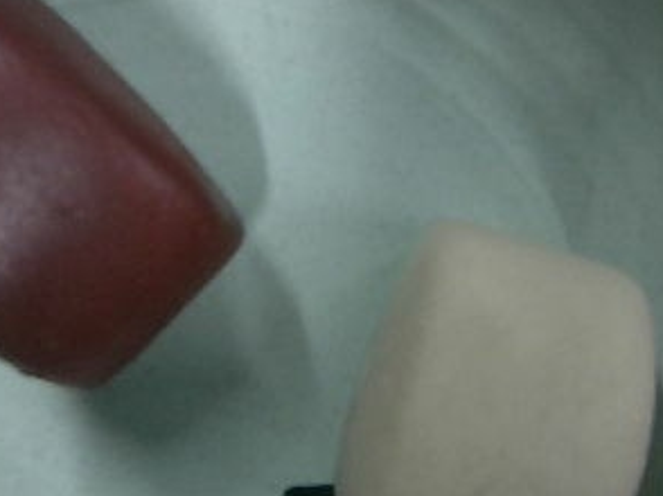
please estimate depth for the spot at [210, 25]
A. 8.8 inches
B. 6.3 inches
B
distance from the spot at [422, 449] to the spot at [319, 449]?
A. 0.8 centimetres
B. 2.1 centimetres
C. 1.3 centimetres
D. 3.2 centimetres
D
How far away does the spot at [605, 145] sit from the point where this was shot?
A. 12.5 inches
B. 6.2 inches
B
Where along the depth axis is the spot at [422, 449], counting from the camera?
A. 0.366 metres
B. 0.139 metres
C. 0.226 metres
B
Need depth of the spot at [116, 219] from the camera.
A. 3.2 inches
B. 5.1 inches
B
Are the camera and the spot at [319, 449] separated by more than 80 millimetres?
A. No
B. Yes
B
